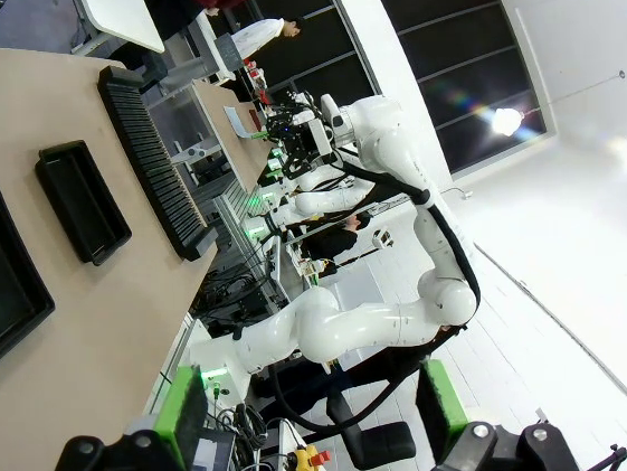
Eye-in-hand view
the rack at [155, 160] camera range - 0.90 m
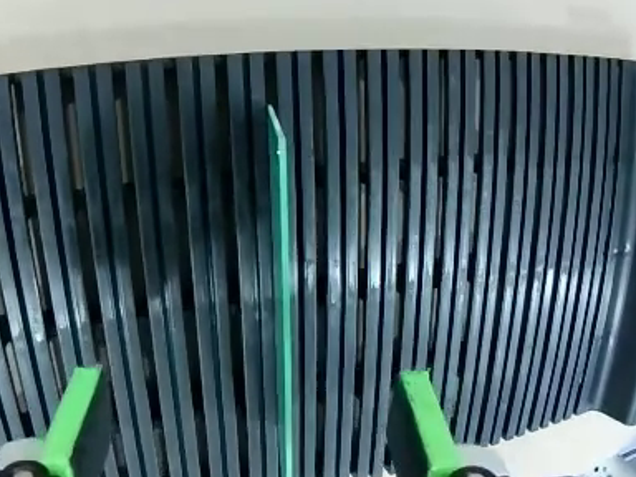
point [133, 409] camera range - 0.21 m
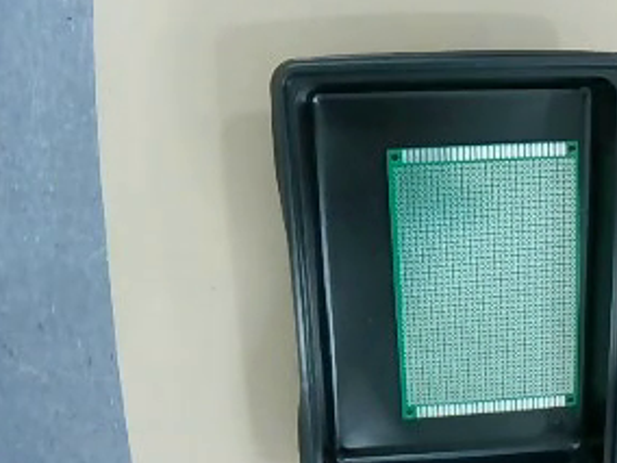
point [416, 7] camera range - 0.30 m
